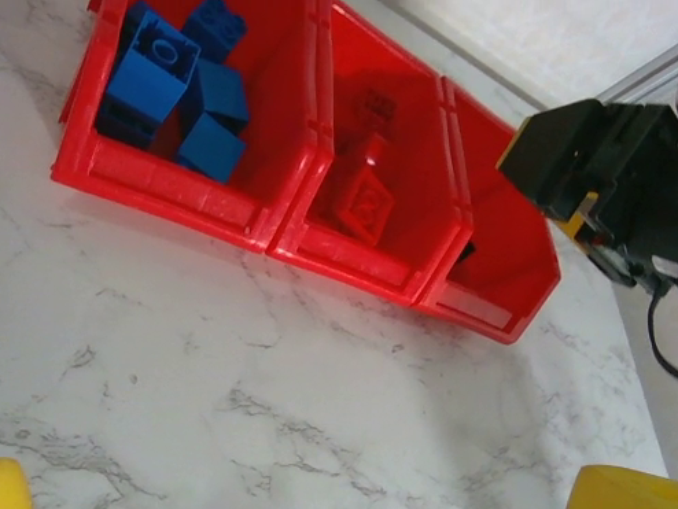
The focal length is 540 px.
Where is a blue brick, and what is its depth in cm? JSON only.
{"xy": [150, 81], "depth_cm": 26.5}
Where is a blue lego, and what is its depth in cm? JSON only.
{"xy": [210, 150], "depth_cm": 30.6}
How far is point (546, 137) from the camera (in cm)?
29.4
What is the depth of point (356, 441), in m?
0.345
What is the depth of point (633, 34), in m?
0.668
